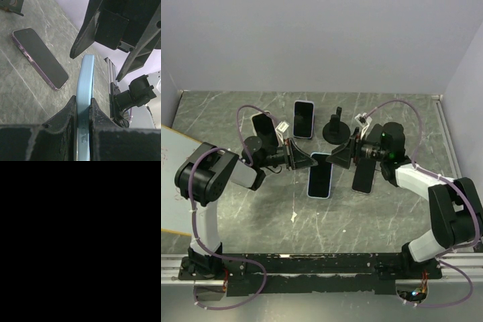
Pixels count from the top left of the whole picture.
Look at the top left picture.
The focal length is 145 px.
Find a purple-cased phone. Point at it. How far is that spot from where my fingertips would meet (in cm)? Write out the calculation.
Where the fingertips would meet: pixel (84, 98), depth ~ 14.9 cm
Purple-cased phone: pixel (39, 58), depth ~ 30.6 cm
Ahead = object depth - fingertip depth = 30.6 - 14.9 = 15.7 cm
Right of the fingertips ~ -10.2 cm
Down from the fingertips ~ -6.5 cm
Distance = sqrt(ahead**2 + right**2 + down**2) = sqrt(15.7**2 + (-10.2)**2 + (-6.5)**2) = 19.8 cm
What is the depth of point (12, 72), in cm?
24.8
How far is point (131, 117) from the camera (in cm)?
61.4
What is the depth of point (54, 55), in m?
0.378
